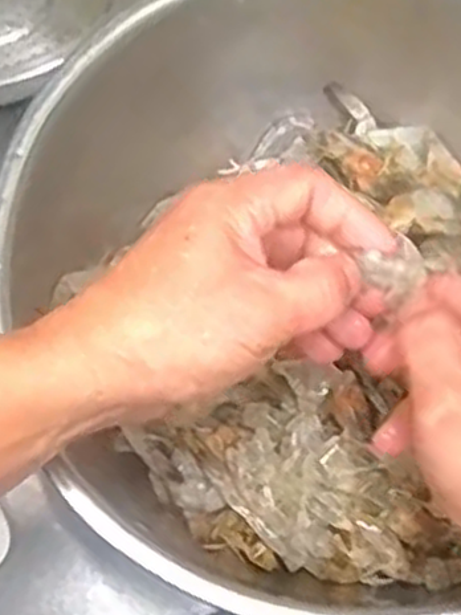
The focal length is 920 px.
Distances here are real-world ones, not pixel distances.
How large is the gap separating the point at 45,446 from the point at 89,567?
6.30 inches

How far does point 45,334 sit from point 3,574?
7.73 inches

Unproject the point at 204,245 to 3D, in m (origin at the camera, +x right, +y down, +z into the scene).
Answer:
(-0.009, -0.021, 0.339)

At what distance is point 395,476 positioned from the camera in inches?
16.42

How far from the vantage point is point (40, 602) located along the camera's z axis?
473mm

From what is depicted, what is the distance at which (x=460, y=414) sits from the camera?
318mm

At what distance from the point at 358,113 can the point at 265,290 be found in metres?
0.227

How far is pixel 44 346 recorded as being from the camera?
33.8 centimetres

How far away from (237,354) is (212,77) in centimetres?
22.2

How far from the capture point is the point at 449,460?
1.039ft

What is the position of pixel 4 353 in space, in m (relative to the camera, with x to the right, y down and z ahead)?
(-0.081, 0.017, 0.336)

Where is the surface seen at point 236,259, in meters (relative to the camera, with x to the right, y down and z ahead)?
(0.002, -0.017, 0.340)

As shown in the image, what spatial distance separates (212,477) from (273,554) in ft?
0.156

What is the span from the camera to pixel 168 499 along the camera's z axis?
1.470 feet

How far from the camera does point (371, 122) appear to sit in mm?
534

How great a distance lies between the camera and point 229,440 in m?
0.446

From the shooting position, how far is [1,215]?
16.90 inches

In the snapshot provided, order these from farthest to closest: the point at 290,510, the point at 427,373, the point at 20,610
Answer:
1. the point at 20,610
2. the point at 290,510
3. the point at 427,373

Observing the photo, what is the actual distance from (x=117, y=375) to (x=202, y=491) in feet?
0.433

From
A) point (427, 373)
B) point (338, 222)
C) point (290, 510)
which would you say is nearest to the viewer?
point (427, 373)

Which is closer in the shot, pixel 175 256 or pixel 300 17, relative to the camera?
pixel 175 256

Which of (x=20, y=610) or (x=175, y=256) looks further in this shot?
(x=20, y=610)

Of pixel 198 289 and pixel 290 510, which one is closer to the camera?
pixel 198 289
